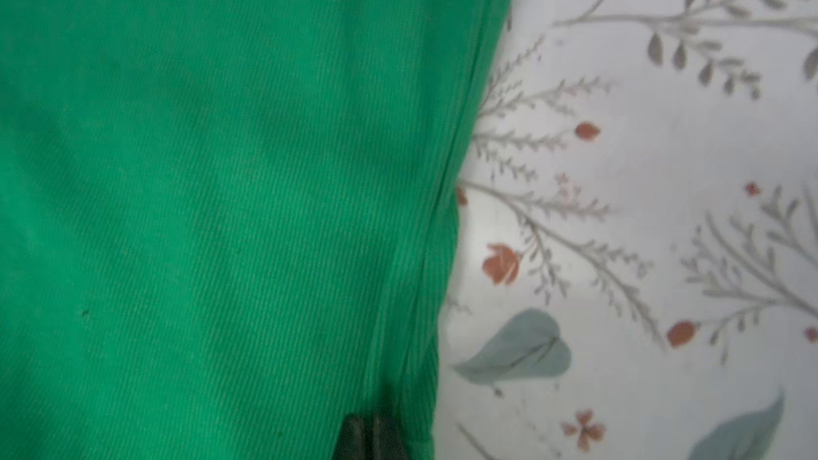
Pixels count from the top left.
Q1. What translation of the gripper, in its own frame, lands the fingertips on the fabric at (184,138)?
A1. 5.9 cm to the left; 6.8 cm up; 5.1 cm forward

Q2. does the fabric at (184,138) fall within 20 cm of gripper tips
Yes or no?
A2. yes

